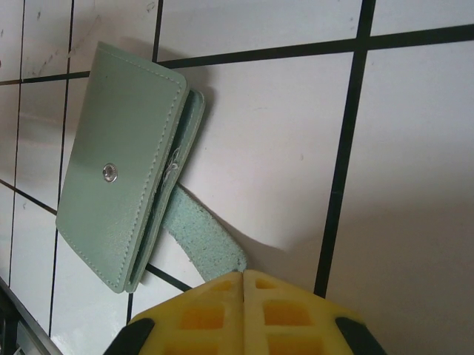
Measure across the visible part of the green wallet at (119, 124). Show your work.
Actual span ~ 10.4 cm
Endpoints: (98, 44), (152, 247)
Span in pixels = sqrt((152 - 98)**2 + (247 - 44)**2) = 210 px
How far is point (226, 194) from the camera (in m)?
0.116
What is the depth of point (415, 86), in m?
0.077
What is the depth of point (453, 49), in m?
0.072
